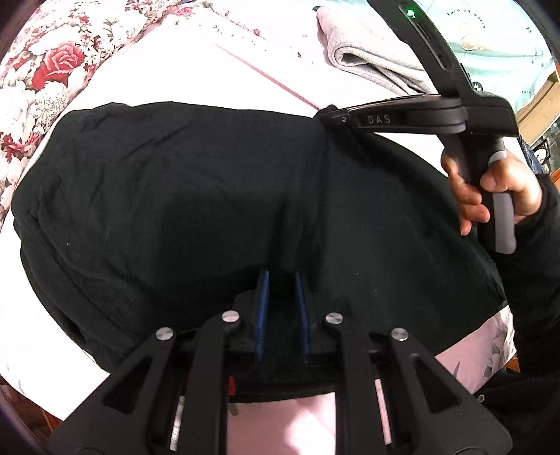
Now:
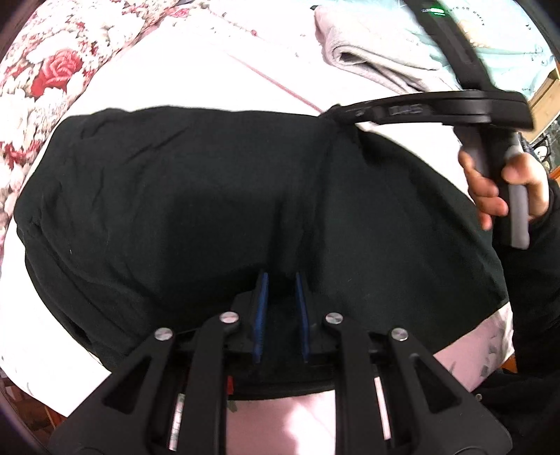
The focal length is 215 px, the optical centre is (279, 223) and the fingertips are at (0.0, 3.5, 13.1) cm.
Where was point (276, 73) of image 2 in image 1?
[278, 73]
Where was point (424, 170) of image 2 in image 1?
[425, 170]
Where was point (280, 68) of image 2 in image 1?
[283, 67]
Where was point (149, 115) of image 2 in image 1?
[151, 112]
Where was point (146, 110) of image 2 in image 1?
[148, 105]
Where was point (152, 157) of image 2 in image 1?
[152, 153]
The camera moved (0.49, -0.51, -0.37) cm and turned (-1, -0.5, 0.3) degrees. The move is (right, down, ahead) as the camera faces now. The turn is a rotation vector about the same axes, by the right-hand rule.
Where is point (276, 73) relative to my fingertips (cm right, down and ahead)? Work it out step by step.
Match in image 1: (278, 73)
Lens distortion: too large to triangulate
Depth ≈ 22.4 cm
Right of the camera ≈ -0.4 cm
Down from the camera ≈ -18.9 cm
From the fingertips = (right, down, depth) - fingertips = (-0.4, -18.9, 22.4) - (0.0, 3.5, 13.1) = (-0.4, -22.4, 9.3) cm
Is that point where the fingertips would close? no
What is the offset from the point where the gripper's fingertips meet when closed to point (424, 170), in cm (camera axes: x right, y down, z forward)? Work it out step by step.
Match in image 1: (425, 170)
Lens distortion: too large to triangulate
Depth ≈ 19.4 cm
Right of the camera ≈ 16.0 cm
Down from the camera ≈ -5.8 cm
From the fingertips = (right, down, depth) - fingertips = (16.0, -5.8, 19.4) - (0.0, 3.5, 13.1) = (16.0, -9.3, 6.3) cm
Is that point where the fingertips would close? no
